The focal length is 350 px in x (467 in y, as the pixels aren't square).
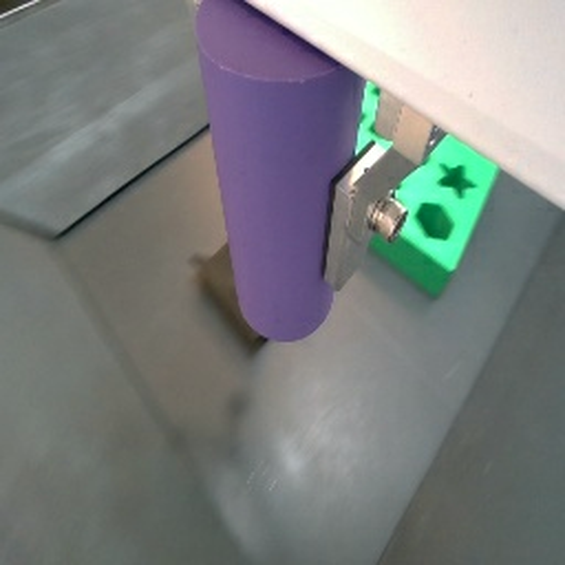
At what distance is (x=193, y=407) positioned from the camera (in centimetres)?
39.5

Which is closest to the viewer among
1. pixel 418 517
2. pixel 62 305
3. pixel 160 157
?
pixel 418 517

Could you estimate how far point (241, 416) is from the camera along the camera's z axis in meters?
0.392

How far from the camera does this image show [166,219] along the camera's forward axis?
1.660ft

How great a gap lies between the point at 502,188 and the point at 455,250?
199 millimetres

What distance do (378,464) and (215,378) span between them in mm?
198

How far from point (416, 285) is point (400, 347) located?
78 millimetres

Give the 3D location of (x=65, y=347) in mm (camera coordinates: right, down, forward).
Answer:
(-229, 53, 370)

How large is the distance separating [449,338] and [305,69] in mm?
420

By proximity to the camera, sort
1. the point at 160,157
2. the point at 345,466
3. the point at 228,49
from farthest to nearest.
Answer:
1. the point at 160,157
2. the point at 345,466
3. the point at 228,49

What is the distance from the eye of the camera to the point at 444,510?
32.6 centimetres

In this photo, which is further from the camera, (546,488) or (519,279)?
(519,279)

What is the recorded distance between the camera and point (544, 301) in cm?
43.7

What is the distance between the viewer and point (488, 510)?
0.304 metres

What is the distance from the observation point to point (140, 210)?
1.677ft

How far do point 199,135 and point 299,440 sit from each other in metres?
0.407

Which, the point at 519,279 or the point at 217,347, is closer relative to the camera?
the point at 217,347

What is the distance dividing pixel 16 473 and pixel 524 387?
482 mm

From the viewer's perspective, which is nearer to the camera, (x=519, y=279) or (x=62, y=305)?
(x=62, y=305)

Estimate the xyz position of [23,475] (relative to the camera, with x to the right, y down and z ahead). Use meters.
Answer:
(-0.197, 0.113, 0.266)

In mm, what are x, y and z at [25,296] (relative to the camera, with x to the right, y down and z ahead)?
(-284, 12, 386)

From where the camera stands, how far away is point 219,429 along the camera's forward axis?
0.385 m

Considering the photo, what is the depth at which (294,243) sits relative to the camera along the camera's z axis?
0.397 feet
